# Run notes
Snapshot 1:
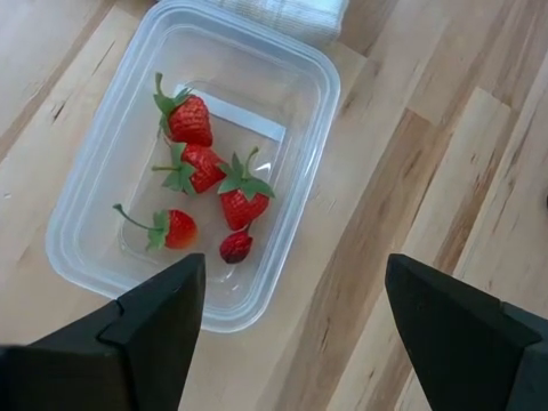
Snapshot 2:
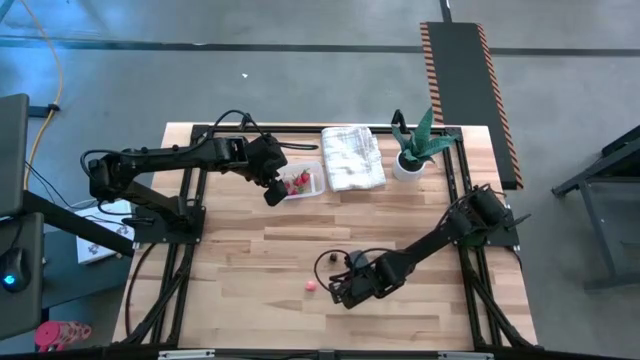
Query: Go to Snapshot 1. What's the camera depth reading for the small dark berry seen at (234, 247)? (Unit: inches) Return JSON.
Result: {"value_in": 9.3}
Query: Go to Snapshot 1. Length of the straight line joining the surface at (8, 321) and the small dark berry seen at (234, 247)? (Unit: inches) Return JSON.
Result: {"value_in": 5.8}
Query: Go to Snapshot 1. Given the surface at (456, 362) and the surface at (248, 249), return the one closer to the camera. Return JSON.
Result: {"value": "surface at (456, 362)"}
